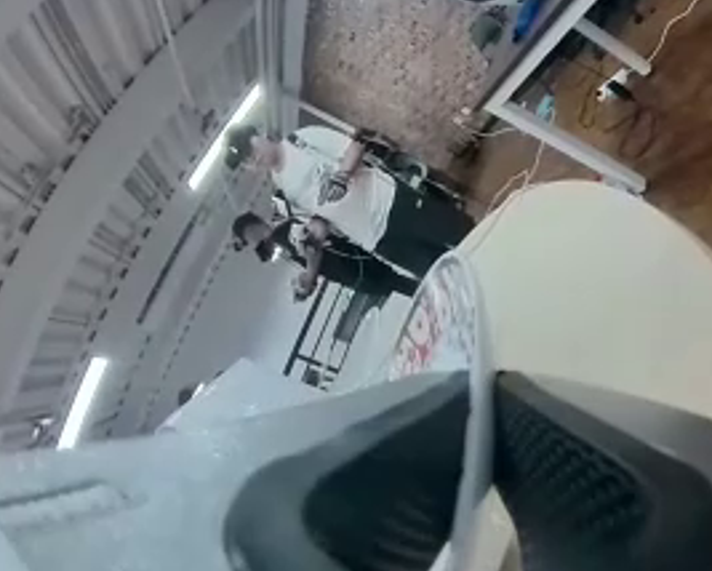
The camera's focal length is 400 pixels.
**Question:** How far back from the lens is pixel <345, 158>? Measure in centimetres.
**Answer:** 165.0 centimetres

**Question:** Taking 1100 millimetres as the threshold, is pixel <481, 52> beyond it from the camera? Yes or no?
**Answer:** yes

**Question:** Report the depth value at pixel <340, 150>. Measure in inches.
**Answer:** 67.3 inches

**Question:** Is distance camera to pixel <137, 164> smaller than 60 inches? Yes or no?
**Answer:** no

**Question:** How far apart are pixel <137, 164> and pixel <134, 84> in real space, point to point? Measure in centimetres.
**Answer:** 83.9 centimetres

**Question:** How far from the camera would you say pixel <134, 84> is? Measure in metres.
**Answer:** 2.653 metres

